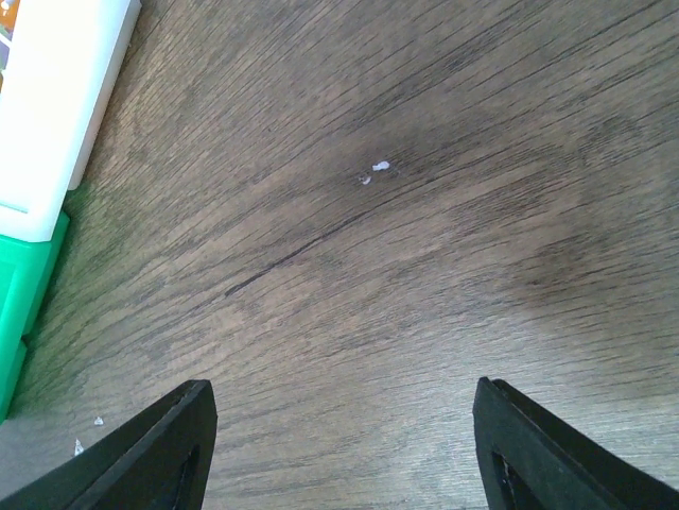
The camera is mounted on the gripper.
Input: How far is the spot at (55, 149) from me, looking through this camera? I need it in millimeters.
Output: It's roughly 164mm from the lens.
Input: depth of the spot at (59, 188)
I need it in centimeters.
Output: 17.5cm or so.
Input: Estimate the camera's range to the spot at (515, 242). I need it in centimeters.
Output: 11.6cm.
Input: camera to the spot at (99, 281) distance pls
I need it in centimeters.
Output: It's about 22.5cm away.
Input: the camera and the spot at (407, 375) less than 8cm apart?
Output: No
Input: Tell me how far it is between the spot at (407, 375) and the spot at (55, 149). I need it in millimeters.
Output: Estimated: 161mm.
